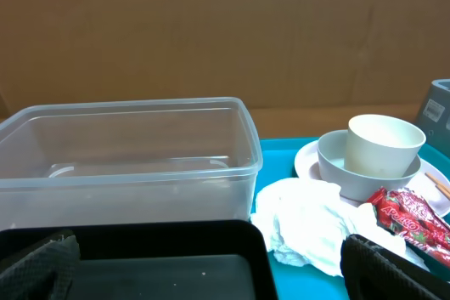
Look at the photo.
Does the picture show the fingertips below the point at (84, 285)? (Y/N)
N
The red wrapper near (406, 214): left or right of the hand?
right
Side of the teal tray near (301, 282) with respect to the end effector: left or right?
right
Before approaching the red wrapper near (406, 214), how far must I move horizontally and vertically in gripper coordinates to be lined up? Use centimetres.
right 19.4 centimetres; down 10.6 centimetres
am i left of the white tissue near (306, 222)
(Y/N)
Y
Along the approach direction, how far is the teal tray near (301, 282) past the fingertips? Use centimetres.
10.4 centimetres
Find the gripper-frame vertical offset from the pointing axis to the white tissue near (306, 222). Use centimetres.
down 11.3 centimetres
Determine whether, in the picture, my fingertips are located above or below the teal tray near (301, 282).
above
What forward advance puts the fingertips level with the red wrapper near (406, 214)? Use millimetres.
144 millimetres
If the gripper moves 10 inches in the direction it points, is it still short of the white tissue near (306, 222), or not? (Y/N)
N
